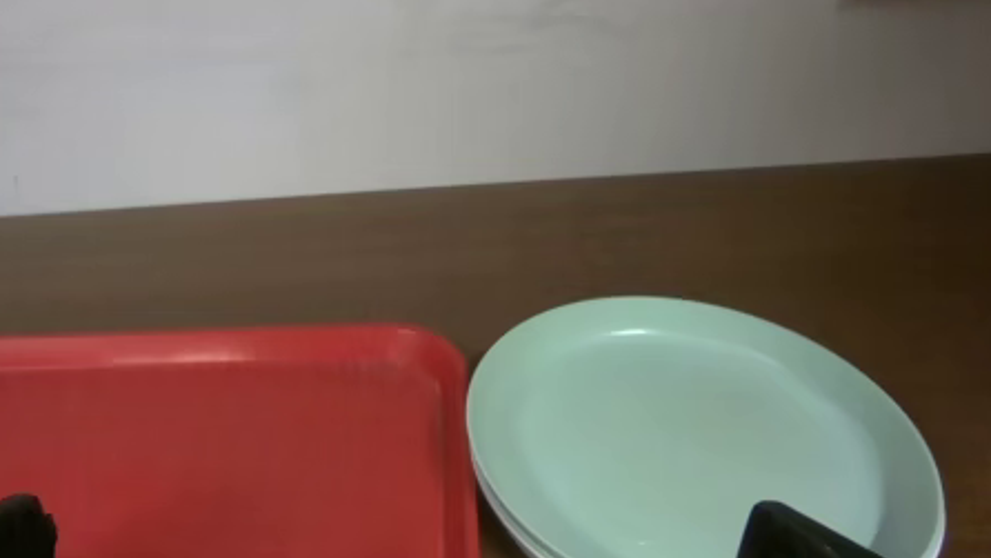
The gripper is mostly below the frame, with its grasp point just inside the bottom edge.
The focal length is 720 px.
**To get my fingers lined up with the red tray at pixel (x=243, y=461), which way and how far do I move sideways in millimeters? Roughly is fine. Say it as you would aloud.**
Left: seventy-three millimetres

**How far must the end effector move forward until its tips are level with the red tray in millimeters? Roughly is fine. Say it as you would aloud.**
Two hundred seven millimetres

